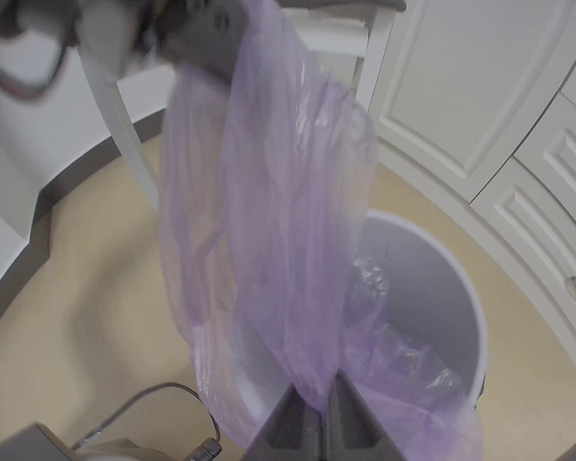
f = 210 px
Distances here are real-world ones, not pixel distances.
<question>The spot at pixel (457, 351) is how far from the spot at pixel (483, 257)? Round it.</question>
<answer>20 inches.</answer>
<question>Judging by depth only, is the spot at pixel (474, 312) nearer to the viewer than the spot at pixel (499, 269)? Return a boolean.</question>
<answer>True</answer>
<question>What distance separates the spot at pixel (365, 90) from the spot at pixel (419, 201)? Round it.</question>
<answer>17 inches.</answer>
